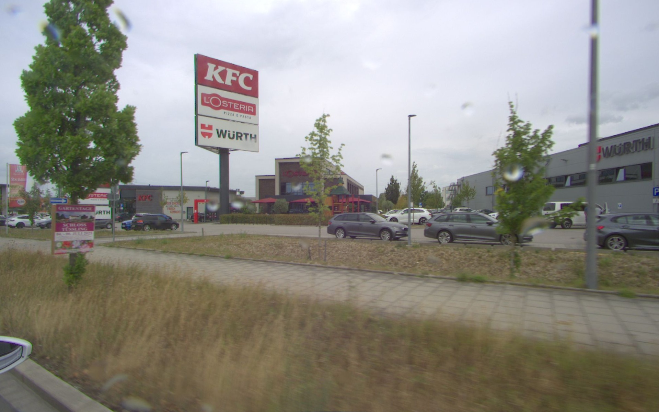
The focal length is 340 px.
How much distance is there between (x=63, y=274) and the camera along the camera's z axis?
24.7 feet

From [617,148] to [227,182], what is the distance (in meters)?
39.8

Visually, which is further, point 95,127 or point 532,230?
point 532,230

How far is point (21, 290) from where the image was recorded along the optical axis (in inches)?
229

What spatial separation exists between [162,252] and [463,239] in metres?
12.6

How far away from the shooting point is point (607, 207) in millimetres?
24068

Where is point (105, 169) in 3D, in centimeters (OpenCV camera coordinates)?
(-402, -73, 602)

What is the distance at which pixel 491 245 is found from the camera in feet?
51.6

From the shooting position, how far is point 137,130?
21.4ft

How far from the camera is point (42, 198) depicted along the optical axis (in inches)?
1278

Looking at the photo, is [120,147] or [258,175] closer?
[120,147]

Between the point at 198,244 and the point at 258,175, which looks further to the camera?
the point at 258,175

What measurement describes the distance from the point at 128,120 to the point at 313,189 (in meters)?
8.26

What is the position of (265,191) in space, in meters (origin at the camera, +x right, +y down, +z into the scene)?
(-10.62, -3.33, 55.21)

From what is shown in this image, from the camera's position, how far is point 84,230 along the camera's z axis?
6.31 metres

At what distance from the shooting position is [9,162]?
3222 centimetres

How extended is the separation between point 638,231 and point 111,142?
54.2 feet

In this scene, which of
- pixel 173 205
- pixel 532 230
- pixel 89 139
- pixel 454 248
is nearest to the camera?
pixel 89 139

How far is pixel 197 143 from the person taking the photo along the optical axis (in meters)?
40.4

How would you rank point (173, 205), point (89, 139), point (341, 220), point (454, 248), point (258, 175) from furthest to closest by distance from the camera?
point (173, 205) > point (258, 175) > point (341, 220) > point (454, 248) > point (89, 139)

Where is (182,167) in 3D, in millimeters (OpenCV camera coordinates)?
(-11332, -3344, 25844)

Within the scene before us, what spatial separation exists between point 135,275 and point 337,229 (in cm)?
1317

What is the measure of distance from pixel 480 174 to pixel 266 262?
49.6m
